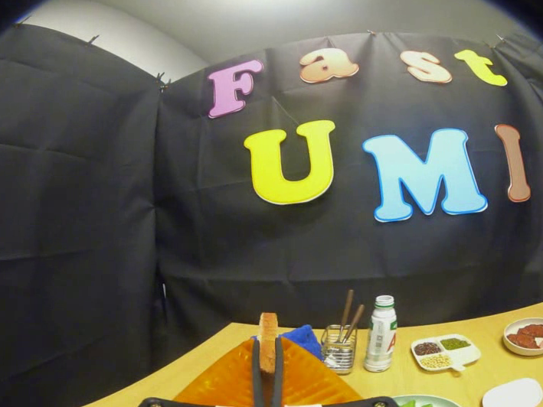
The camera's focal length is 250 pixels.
Prompt: distance camera the bottle at (381, 333)
Roughly is fine. Tell me briefly.
Response: Looks like 39 centimeters.

Prompt: What distance is there between the spot at pixel (298, 161) and the bottle at (381, 333)? Roughly is fine. Answer in a sentence.
Response: That's roughly 61 centimeters.

Prompt: If I drew a straight line from the spot at pixel (443, 324) to the spot at pixel (348, 302), how long would it be? Roughly is fine. Tell me briefly.
Response: Roughly 37 centimeters.

